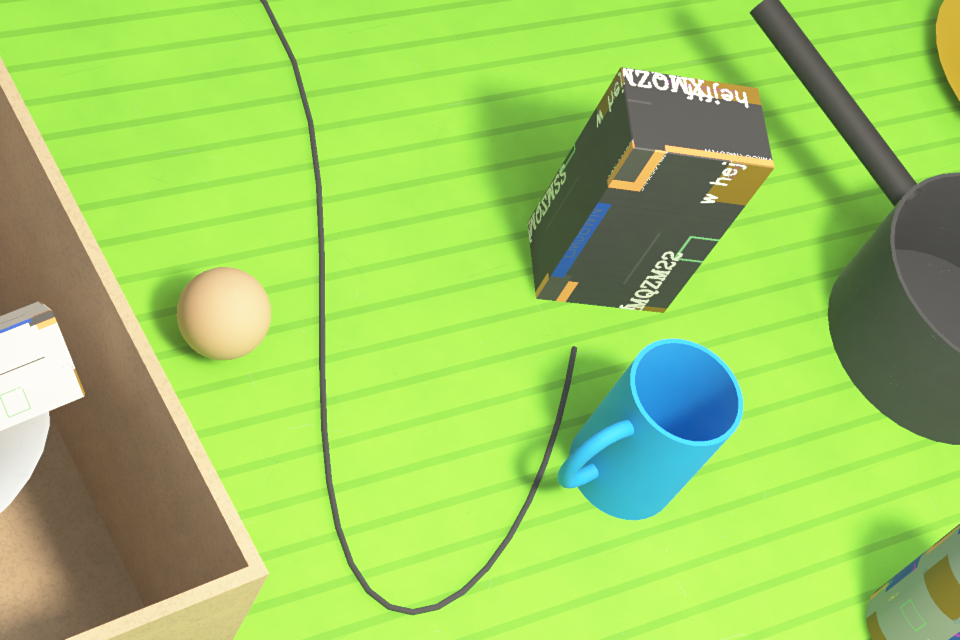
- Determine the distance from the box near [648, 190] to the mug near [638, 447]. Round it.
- The distance is about 0.16 meters.
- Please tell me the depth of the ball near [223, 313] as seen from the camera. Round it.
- Maybe 1.06 meters.
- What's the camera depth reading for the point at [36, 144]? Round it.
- It's about 0.93 meters away.
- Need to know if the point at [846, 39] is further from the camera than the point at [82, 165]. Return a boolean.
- True
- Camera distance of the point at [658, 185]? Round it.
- The camera is 1.10 meters from the point at [658, 185].
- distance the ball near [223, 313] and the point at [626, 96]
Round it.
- 0.28 meters or so.
